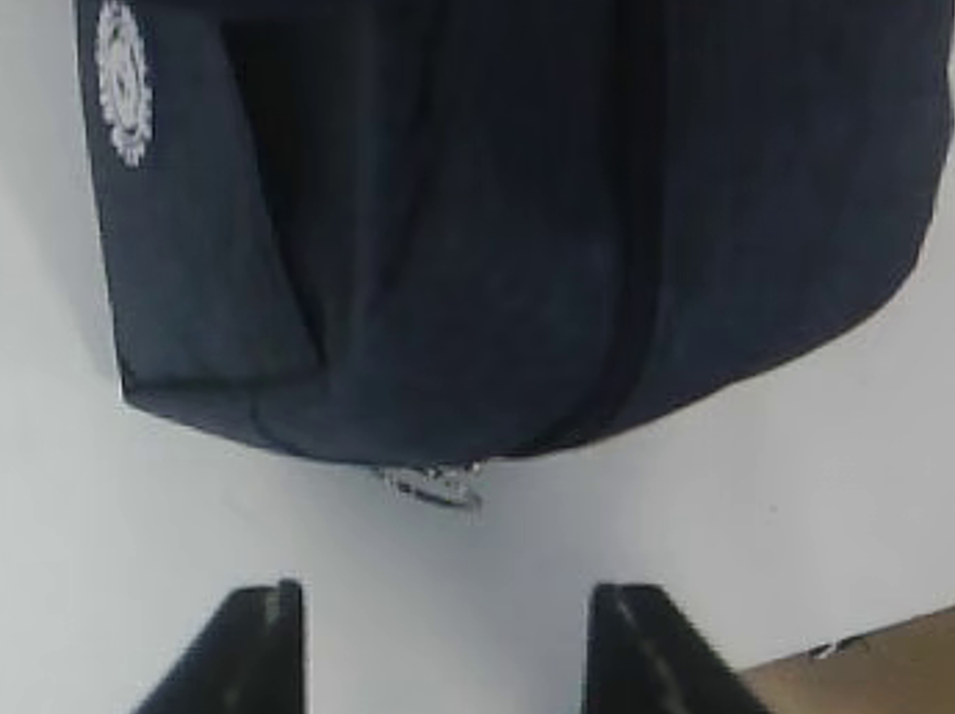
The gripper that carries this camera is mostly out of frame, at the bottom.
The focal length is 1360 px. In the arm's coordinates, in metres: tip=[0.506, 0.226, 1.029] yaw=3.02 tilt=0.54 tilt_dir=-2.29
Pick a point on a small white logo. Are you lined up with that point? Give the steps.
Small white logo: pixel (125, 81)
Going straight down, the gripper lands at: (129, 506)
Error right in the picture ~ -0.009 m
Error up in the picture ~ 0.100 m
Picture right, in the arm's axes = (cos(yaw), sin(yaw)) = (cos(3.02), sin(3.02)) = (-0.993, 0.121)
Picture up, in the arm's axes = (-sin(yaw), cos(yaw)) = (-0.121, -0.993)
Move = error right * picture right + error up * picture up = -0.009 * (-0.993, 0.121) + 0.100 * (-0.121, -0.993) = (-0.003, -0.100) m
Target = tip + move = (0.506, 0.226) + (-0.003, -0.100) = (0.503, 0.126) m
Distance to move = sqrt((-0.003)**2 + (-0.100)**2) = 0.100 m
Lined up (within 0.02 m)? 0.100 >= 0.02, so no
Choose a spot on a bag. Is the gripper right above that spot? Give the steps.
Bag: pixel (519, 31)
Going straight down, the gripper lands at: (129, 506)
Error right in the picture ~ 0.030 m
Error up in the picture ~ 0.077 m
Picture right, in the arm's axes = (cos(yaw), sin(yaw)) = (cos(3.02), sin(3.02)) = (-0.993, 0.121)
Picture up, in the arm's axes = (-sin(yaw), cos(yaw)) = (-0.121, -0.993)
Move = error right * picture right + error up * picture up = 0.030 * (-0.993, 0.121) + 0.077 * (-0.121, -0.993) = (-0.039, -0.073) m
Target = tip + move = (0.506, 0.226) + (-0.039, -0.073) = (0.467, 0.153) m
Distance to move = sqrt((-0.039)**2 + (-0.073)**2) = 0.083 m
Lined up (within 0.02 m)? 0.083 >= 0.02, so no
